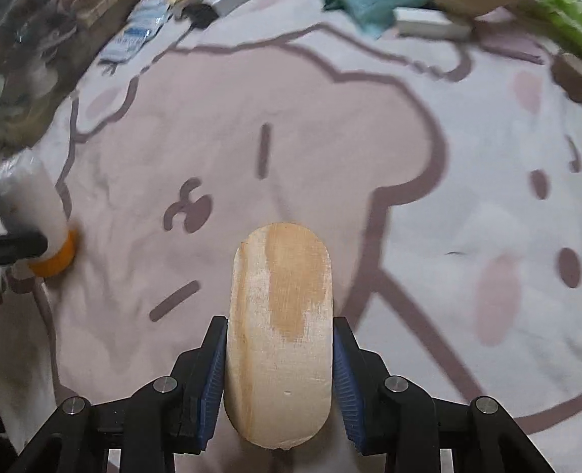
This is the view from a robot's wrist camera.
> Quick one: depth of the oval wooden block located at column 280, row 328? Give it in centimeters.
10.3 cm
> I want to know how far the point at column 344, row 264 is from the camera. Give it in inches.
6.1 in
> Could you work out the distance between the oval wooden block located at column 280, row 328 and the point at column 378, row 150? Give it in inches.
4.7 in
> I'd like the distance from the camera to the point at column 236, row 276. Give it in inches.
4.5 in
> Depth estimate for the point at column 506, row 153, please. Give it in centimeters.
15.7 cm
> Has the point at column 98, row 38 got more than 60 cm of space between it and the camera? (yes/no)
No
